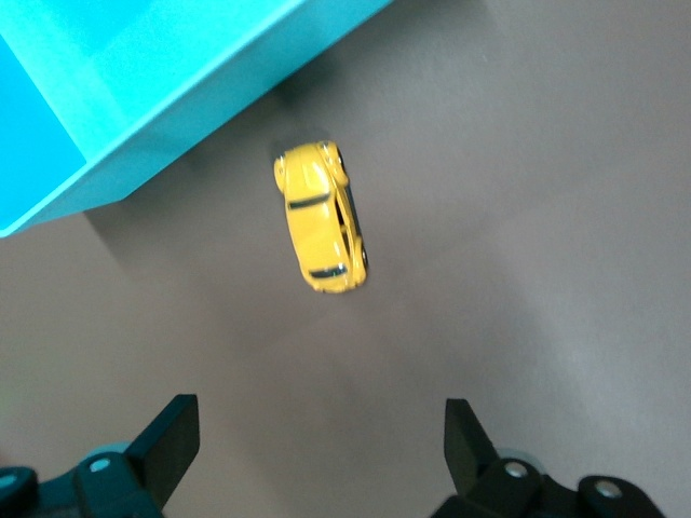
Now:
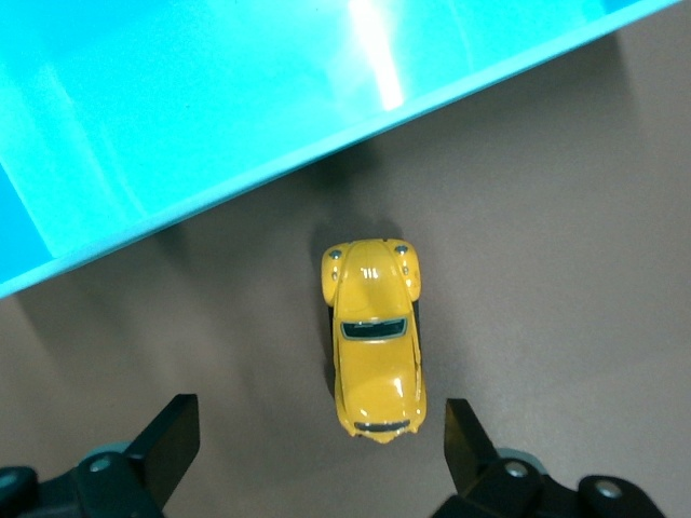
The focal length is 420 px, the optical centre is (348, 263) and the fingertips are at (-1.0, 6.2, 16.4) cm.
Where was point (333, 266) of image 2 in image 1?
[280, 164]
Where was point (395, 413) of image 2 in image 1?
[334, 263]
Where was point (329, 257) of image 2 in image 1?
[278, 159]
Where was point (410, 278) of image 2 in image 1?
[333, 165]
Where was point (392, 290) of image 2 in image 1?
[319, 174]
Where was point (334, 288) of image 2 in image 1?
[282, 180]
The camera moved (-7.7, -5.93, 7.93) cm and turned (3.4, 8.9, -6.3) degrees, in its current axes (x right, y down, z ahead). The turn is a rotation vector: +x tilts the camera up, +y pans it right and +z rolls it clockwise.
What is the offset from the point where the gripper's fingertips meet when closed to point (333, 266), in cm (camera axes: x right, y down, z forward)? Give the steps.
Match in image 1: (280, 164)
Lens distortion: small
Without the rotation = (280, 164) rotated by (-3.4, -8.9, 6.3) degrees = (223, 176)
Shift in x = 223 - 333 = -110 px
Pixels from centre = 223 - 348 = -125 px
Depth = (focal length * move right - pixels from centre * move ahead) / shift = (420 * (-7.7) - (-125) * 7.93) / (-110) = (-3234 - (-991.25)) / (-110) = -2242.75 / (-110) = 20.4 cm
Right of the camera = (x - centre x) * depth / focal length = (333 - 348) * 20.4 / 420 = -0.7 cm
Down from the camera = (y - centre y) * depth / focal length = (266 - 263) * 20.4 / 420 = 0.1 cm
Offset = (right, down, depth) - fingertips = (-0.7, 0.1, 20.4) - (-1.0, 6.2, 16.4) = (0.3, -6.1, 4.0) cm
If I closed now, would that point be between the fingertips? no
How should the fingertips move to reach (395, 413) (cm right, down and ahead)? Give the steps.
Match in image 1: (334, 263)
Lens distortion: small
Without the rotation = (334, 263) rotated by (-3.4, -8.9, 6.3) degrees = (267, 283)
Shift in y = 283 - 413 = -130 px
Pixels from centre = 283 - 263 = 20 px
Depth = (focal length * move down - pixels from centre * move ahead) / shift = (420 * (-5.93) - 20 * 7.93) / (-130) = (-2490.6 - 158.6) / (-130) = -2649.2 / (-130) = 20.4 cm
Right of the camera = (x - centre x) * depth / focal length = (395 - 348) * 20.4 / 420 = 2.3 cm
Down from the camera = (y - centre y) * depth / focal length = (413 - 263) * 20.4 / 420 = 7.3 cm
Offset = (right, down, depth) - fingertips = (2.3, 7.3, 20.4) - (-1.0, 6.2, 16.4) = (3.3, 1.1, 4.0) cm
If I closed now, would that point be between the fingertips? no
